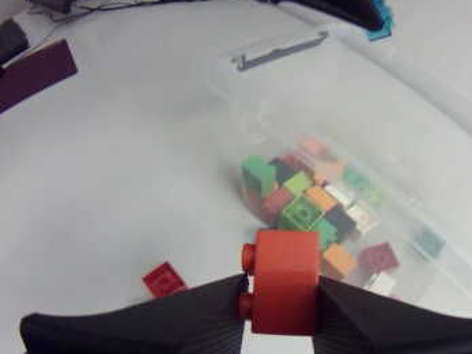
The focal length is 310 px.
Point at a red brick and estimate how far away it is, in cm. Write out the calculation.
Location: (286, 283)
Edges: (275, 333), (281, 230)
Apparent span = √((281 − 275)² + (333 − 230)²) = 103 px
True span ≈ 3.3 cm
Depth = focal length × true span / apparent span = 310 × 3.3 / 103 = 9.9 cm
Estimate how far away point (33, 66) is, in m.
0.502
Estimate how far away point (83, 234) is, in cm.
30.1
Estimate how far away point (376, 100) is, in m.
0.327
